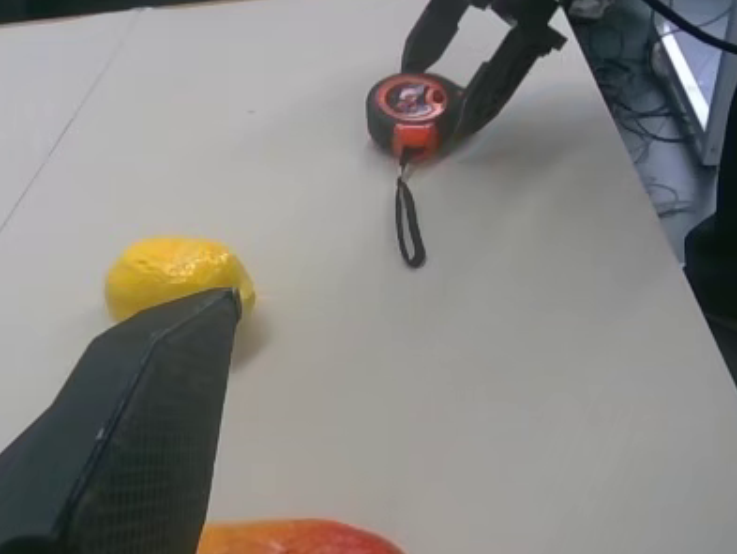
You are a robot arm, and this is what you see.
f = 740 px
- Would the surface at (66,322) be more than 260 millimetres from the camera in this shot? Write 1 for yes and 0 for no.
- 1
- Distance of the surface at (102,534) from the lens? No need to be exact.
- 6 centimetres.
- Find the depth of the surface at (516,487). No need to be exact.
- 29 centimetres.
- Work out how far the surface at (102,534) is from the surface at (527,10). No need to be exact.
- 40 centimetres.
